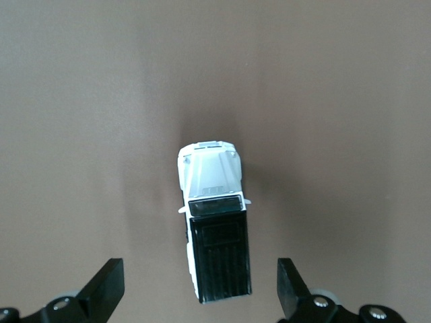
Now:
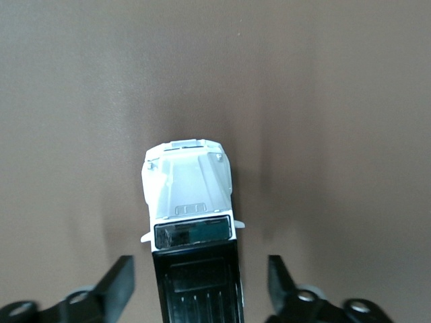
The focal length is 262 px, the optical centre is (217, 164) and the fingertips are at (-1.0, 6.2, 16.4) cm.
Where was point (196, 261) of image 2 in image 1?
[219, 225]
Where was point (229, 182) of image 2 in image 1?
[240, 171]
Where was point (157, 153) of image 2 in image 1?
[189, 150]
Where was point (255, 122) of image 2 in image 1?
[255, 126]
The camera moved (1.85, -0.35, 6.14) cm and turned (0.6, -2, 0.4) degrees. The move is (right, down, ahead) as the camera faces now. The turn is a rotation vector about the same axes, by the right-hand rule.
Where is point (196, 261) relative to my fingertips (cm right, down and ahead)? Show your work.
Same point in image 1: (219, 225)
Lens distortion: small
With the camera's turn undone = (219, 225) rotated by (-0.6, 2, -0.4) degrees = (229, 228)
Shift in x = 229 - 196 = 33 px
Pixels from centre = 229 - 217 = 12 px
Depth = (focal length * move right - pixels from centre * move ahead) / shift = (262 * 1.85 - 12 * 6.14) / 33 = (484.7 - 73.68) / 33 = 411.02 / 33 = 12.5 cm
Right of the camera = (x - centre x) * depth / focal length = (196 - 217) * 12.5 / 262 = -1.0 cm
Down from the camera = (y - centre y) * depth / focal length = (261 - 164) * 12.5 / 262 = 4.6 cm
From the fingertips = (right, down, depth) - fingertips = (-1.0, 4.6, 12.5) - (-1.0, 6.2, 16.4) = (0.0, -1.6, -3.9) cm
Is that point where the fingertips would close? no
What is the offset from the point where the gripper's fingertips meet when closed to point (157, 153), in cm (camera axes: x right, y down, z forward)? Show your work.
Same point in image 1: (189, 150)
Lens distortion: small
With the camera's turn undone = (189, 150) rotated by (-0.6, 2, -0.4) degrees = (198, 153)
Shift in x = 198 - 157 = 41 px
Pixels from centre = 198 - 217 = -19 px
Depth = (focal length * move right - pixels from centre * move ahead) / shift = (262 * 1.85 - (-19) * 6.14) / 41 = (484.7 - (-116.66)) / 41 = 601.36 / 41 = 14.7 cm
Right of the camera = (x - centre x) * depth / focal length = (157 - 217) * 14.7 / 262 = -3.4 cm
Down from the camera = (y - centre y) * depth / focal length = (153 - 164) * 14.7 / 262 = -0.6 cm
From the fingertips = (right, down, depth) - fingertips = (-3.4, -0.6, 14.7) - (-1.0, 6.2, 16.4) = (-2.4, -6.8, -1.7) cm
Is that point where the fingertips would close? no
